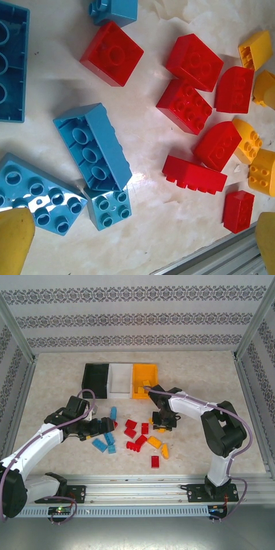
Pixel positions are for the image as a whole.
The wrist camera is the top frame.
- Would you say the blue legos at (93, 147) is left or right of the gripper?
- Confirmed: left.
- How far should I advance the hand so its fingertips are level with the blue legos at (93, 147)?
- About 7.1 cm.
